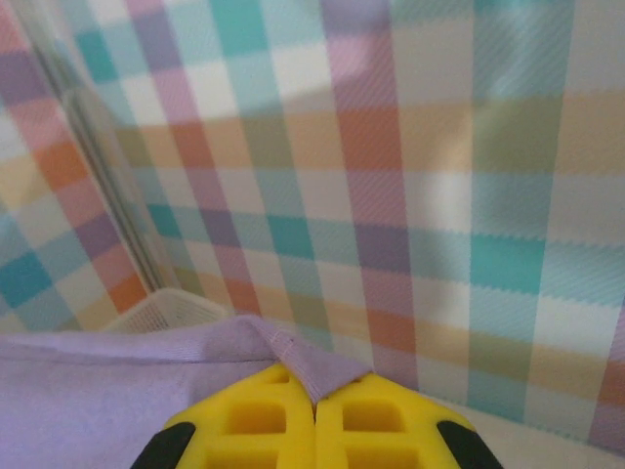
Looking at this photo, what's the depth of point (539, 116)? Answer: about 40.9 cm
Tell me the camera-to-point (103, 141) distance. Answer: about 83.4 cm
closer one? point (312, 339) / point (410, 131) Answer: point (410, 131)
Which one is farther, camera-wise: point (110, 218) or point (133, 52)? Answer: point (110, 218)
